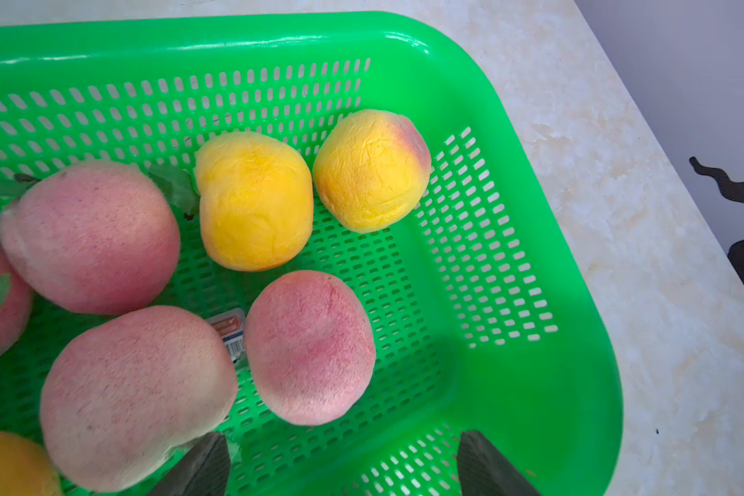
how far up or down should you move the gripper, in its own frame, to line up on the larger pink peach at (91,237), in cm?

3.9 up

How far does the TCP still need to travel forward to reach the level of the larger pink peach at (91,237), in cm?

6.7

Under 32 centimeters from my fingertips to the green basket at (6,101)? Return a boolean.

True

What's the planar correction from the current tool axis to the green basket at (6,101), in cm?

13.9 left and 8.8 up

